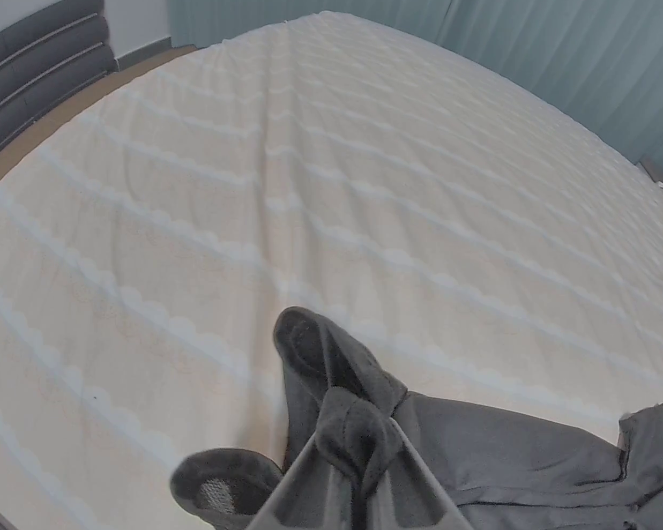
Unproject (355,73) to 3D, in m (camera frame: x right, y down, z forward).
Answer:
(0.041, -0.387, 0.498)

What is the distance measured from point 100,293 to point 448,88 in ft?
2.388

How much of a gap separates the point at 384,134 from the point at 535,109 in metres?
0.710

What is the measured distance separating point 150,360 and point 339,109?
1.317 feet

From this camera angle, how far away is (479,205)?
325 mm

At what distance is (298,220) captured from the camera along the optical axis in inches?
10.36

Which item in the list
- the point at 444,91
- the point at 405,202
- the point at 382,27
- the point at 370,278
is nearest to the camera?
the point at 370,278

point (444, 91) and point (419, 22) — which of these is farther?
point (419, 22)

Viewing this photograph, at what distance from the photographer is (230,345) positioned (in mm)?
192

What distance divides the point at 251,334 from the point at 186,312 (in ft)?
0.178

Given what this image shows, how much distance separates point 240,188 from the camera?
277mm

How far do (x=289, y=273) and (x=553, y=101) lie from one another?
155.6 centimetres

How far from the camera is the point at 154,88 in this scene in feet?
1.173

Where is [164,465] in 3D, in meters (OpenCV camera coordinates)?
(-0.110, 0.127, 0.140)

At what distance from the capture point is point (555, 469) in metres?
0.145

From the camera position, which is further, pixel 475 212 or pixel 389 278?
pixel 475 212

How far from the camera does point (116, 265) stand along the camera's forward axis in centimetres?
21.2

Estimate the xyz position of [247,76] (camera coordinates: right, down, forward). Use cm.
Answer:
(-14.7, -31.8, 41.6)

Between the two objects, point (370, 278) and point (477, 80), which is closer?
point (370, 278)

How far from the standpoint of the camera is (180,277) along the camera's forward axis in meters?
0.217

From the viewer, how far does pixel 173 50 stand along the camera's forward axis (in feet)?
5.184

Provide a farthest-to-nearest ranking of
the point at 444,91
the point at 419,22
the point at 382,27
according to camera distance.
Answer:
the point at 419,22, the point at 382,27, the point at 444,91

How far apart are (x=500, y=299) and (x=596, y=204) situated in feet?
1.463
